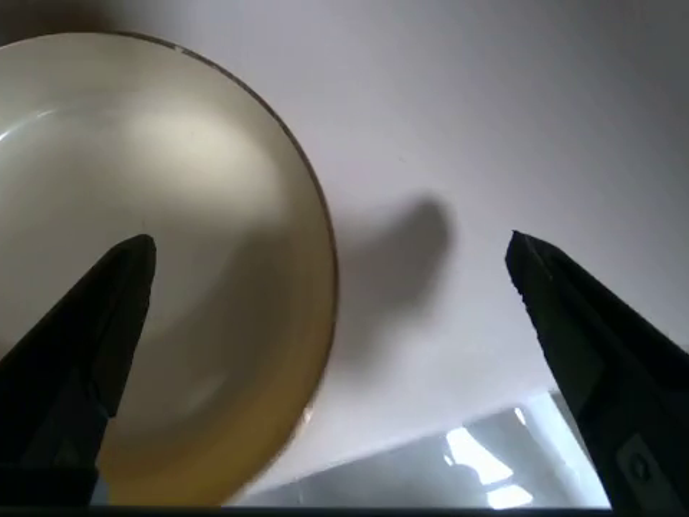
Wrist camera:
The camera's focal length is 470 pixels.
camera depth of the small bowl at (56, 187) (cm) = 16.7
pixel (666, 142) depth (from camera) (cm) = 19.2
more distant: pixel (195, 432) or pixel (592, 200) = pixel (592, 200)
nearest to cam (pixel (371, 374)|pixel (152, 460)) = pixel (152, 460)
pixel (365, 389) range from camera (cm) = 18.6
pixel (121, 162) observed depth (cm) = 17.0
